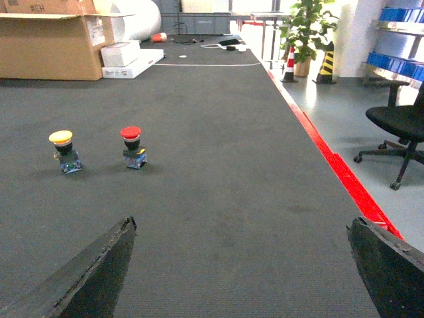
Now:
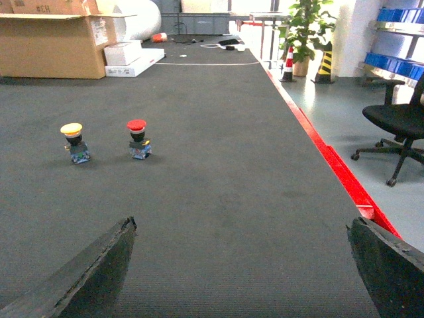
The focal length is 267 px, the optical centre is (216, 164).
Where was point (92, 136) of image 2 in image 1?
[85, 143]
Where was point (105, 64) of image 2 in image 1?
[102, 65]
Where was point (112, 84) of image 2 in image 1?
[109, 86]
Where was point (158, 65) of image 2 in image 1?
[156, 66]
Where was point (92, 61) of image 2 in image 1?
[88, 63]
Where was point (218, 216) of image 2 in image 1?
[218, 235]
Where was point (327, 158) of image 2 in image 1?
[335, 168]
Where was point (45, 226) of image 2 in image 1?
[28, 246]
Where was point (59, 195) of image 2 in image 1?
[46, 210]
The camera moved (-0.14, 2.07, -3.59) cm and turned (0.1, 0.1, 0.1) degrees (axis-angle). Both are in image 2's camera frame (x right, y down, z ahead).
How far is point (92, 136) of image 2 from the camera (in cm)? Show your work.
Match in image 1: (85, 143)
Lens distortion: small
Without the rotation = (85, 143) rotated by (-0.1, -0.1, -0.1) degrees = (84, 144)
Disparity in x = 84 - 92 = -8 px, too small to triangulate
Depth ≈ 66.9 cm
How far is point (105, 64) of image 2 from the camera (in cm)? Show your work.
Match in image 1: (102, 65)
Lens distortion: small
Without the rotation = (102, 65) rotated by (-0.1, -0.1, -0.1) degrees = (101, 66)
Disparity in x = 101 - 105 = -4 px, too small to triangulate
Depth ≈ 119.8 cm
